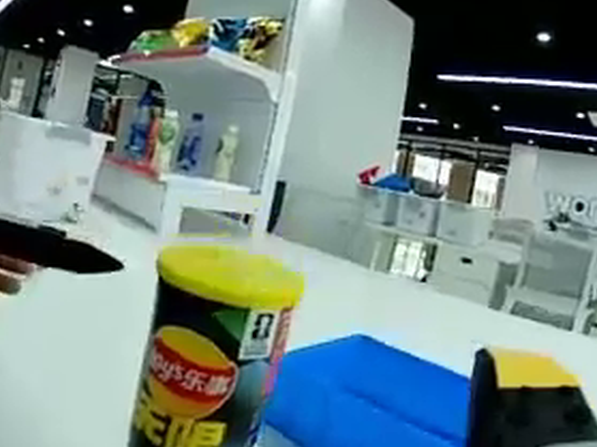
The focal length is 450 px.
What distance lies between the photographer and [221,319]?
0.180 m

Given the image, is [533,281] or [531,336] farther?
[533,281]

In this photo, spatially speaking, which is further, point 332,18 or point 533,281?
point 332,18

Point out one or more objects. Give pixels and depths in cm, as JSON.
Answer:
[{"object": "white table", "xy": [52, 371], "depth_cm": 40.2}, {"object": "chip can", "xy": [195, 413], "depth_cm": 18.6}]

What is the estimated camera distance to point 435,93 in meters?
5.876

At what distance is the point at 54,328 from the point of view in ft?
1.610

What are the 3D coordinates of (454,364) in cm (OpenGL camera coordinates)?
(26.7, -24.1, -70.2)

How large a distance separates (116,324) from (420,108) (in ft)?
19.733

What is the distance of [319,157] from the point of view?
3.205 metres

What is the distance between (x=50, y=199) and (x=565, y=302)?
2.430 m

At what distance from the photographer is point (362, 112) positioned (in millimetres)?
3478

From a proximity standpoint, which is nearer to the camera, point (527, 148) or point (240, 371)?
point (240, 371)

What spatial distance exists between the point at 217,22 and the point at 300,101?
6.568ft

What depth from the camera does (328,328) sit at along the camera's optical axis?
2.566ft

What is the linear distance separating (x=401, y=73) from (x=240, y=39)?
9.420 ft

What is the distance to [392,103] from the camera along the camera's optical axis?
3814mm

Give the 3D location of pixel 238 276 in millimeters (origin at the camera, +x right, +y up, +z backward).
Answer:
(-25, -23, -194)

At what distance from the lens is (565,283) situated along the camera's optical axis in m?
2.125
